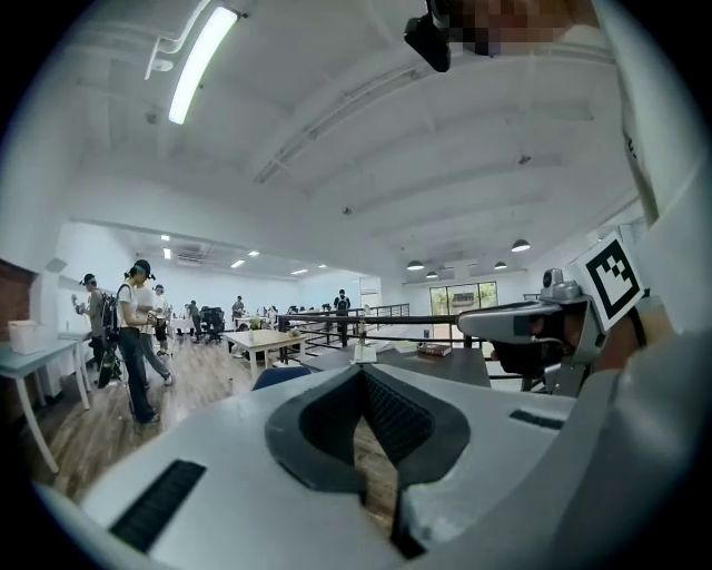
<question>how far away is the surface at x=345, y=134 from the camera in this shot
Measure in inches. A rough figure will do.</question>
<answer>About 81 in from the camera.</answer>
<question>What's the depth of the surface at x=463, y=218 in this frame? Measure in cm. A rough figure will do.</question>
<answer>Depth: 432 cm.</answer>
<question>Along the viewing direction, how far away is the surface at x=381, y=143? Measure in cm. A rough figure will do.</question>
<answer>Depth: 228 cm.</answer>
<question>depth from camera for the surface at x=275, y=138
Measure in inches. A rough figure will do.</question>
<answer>It's about 69 in away.</answer>
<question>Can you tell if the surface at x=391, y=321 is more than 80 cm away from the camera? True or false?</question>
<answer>true</answer>
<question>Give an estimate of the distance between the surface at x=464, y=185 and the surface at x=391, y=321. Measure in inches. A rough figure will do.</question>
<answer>Looks like 144 in.</answer>
